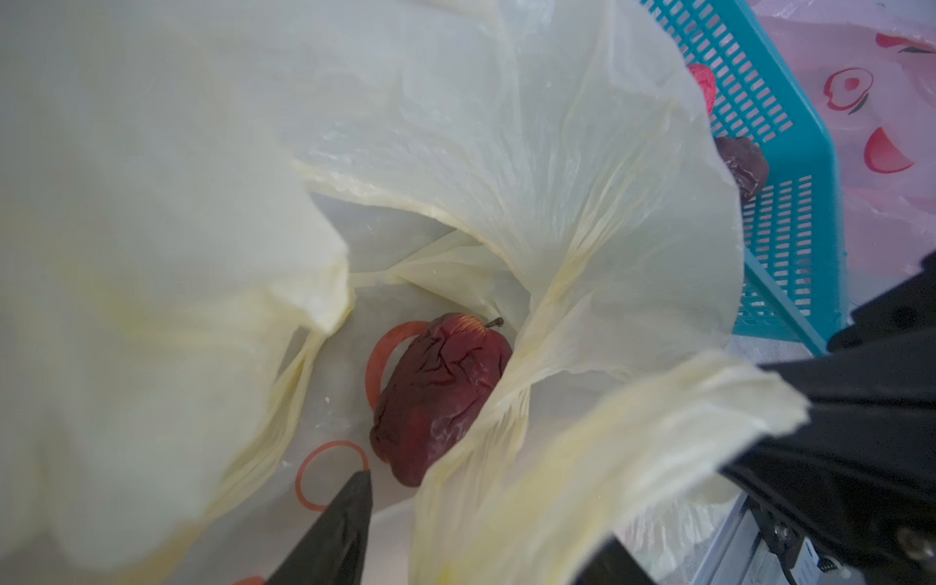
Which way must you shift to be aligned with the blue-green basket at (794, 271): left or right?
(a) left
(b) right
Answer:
b
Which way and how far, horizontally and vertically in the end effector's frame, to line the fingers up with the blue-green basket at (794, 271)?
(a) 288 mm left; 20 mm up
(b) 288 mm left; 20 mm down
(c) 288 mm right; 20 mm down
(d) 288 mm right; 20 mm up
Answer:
c
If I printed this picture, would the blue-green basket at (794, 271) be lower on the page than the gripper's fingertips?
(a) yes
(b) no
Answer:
b
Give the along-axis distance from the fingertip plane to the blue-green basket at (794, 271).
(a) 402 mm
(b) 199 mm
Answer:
b
